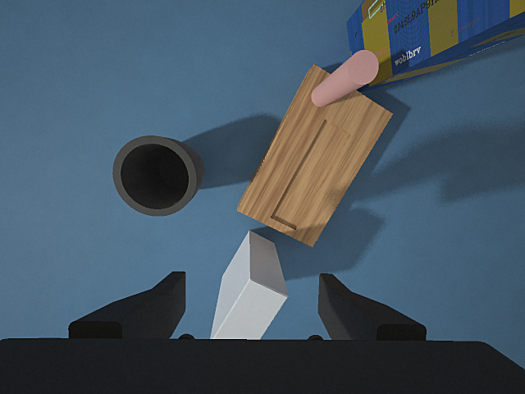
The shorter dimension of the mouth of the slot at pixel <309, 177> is 0.9 inches.
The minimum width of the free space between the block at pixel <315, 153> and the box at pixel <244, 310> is 0.7 inches.
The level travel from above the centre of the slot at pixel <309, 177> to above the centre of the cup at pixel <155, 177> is 4.1 inches.
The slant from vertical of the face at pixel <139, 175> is 4 degrees.
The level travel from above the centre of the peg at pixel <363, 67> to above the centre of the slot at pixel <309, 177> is 2.3 inches.
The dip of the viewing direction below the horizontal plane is 77 degrees.
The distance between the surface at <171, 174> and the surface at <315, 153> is 4.6 inches.
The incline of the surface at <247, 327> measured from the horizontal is 0 degrees.
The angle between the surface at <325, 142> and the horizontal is 0 degrees.
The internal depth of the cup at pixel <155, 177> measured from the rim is 2.0 inches.
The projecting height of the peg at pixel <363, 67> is 2.5 inches.
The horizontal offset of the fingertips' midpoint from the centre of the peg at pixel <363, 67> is 4.6 inches.
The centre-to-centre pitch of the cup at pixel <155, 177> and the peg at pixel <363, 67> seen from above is 4.8 inches.
